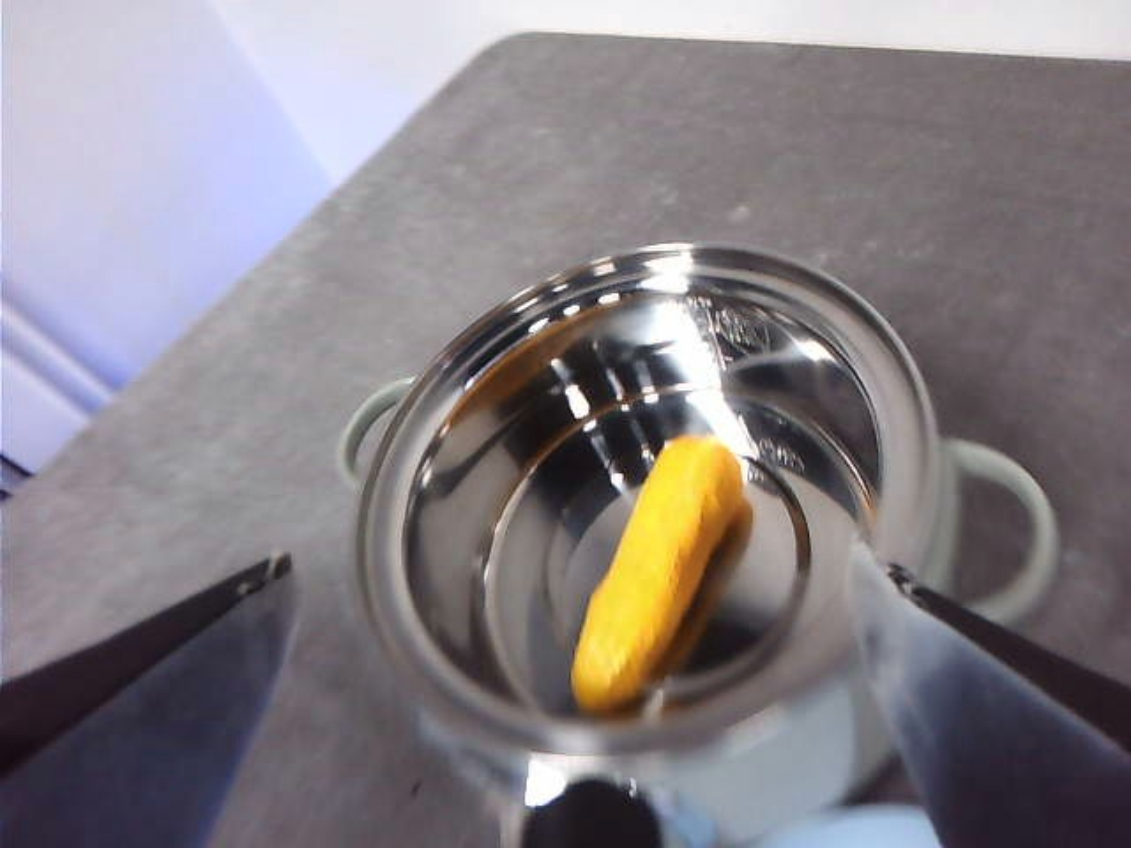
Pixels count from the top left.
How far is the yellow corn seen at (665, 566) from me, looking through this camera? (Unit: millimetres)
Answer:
About 346 millimetres
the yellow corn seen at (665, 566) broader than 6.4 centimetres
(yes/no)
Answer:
No
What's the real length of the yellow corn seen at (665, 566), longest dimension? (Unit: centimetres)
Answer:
About 13.1 centimetres
